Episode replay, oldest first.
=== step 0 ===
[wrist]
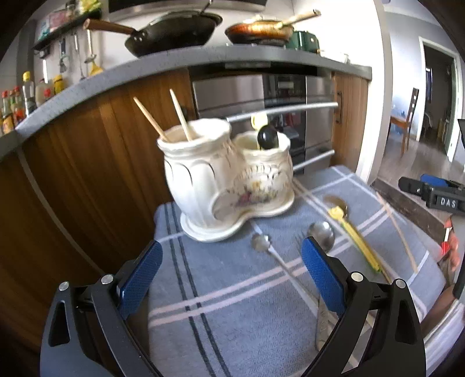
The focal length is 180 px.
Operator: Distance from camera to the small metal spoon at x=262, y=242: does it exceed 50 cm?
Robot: no
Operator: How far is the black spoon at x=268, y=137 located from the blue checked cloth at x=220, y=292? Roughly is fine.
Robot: 22 cm
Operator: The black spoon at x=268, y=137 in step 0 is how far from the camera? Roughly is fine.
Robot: 25 cm
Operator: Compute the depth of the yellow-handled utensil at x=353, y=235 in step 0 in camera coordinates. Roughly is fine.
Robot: 22 cm
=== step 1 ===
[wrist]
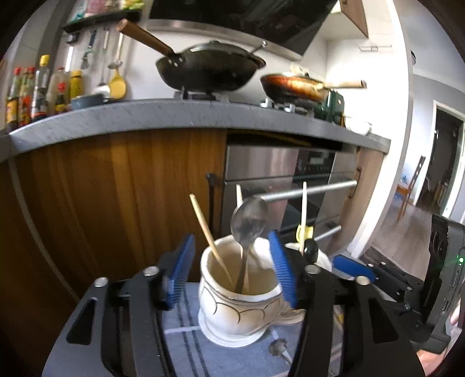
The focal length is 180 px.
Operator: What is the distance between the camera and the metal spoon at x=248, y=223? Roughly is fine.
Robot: 17 cm
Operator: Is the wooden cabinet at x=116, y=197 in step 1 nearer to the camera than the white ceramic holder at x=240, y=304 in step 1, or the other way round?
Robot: the white ceramic holder
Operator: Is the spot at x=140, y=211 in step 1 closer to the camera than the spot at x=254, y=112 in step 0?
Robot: yes
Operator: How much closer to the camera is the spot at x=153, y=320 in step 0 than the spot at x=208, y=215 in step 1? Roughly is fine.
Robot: 23 cm
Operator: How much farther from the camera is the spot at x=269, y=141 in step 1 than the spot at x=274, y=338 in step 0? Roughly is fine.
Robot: 29 cm
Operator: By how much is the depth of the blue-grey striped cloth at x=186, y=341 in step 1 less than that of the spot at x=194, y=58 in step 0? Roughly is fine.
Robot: 12 cm
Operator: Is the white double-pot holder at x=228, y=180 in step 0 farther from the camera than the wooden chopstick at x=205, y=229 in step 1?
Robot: yes
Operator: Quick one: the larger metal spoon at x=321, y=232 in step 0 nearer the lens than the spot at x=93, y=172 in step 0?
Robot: yes
